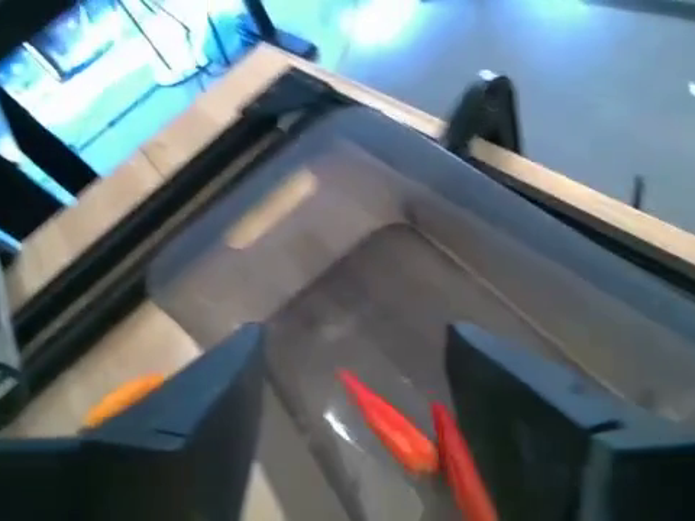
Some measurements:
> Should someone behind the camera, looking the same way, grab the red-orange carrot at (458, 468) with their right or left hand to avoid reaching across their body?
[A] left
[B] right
B
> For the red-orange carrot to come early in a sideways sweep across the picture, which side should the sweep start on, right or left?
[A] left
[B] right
B
